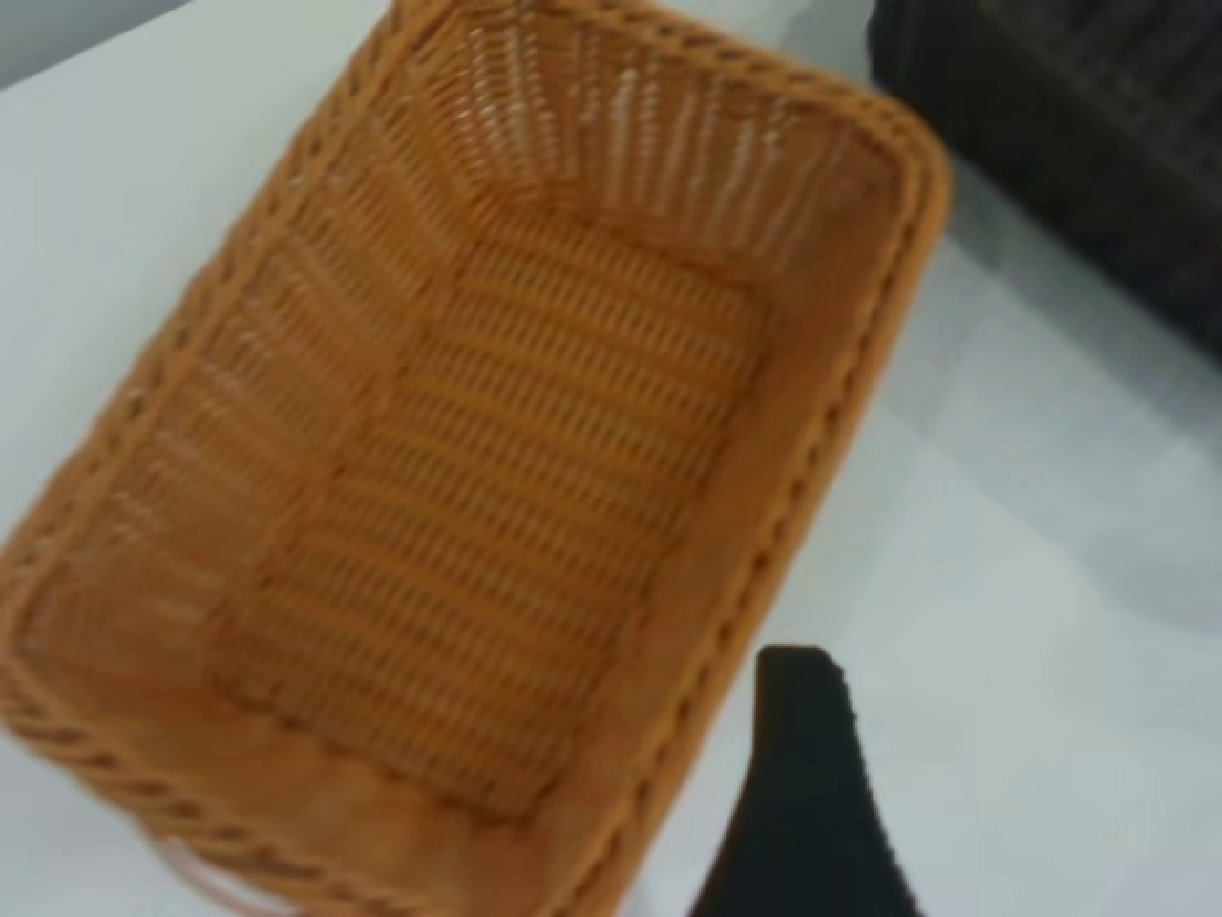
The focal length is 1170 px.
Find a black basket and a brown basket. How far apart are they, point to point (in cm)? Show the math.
Black basket: pixel (1083, 104), depth ≈ 40.6 cm
Brown basket: pixel (384, 600), depth ≈ 41.5 cm
Gap across the image ≈ 29.8 cm
Depth gap = 41.5 - 40.6 = 0.9 cm
Distance = √(gap across the image² + depth gap²) = √(29.8² + 0.9²) = 29.8 cm
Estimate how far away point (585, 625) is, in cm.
41.1
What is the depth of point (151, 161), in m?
0.489
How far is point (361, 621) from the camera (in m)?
0.412
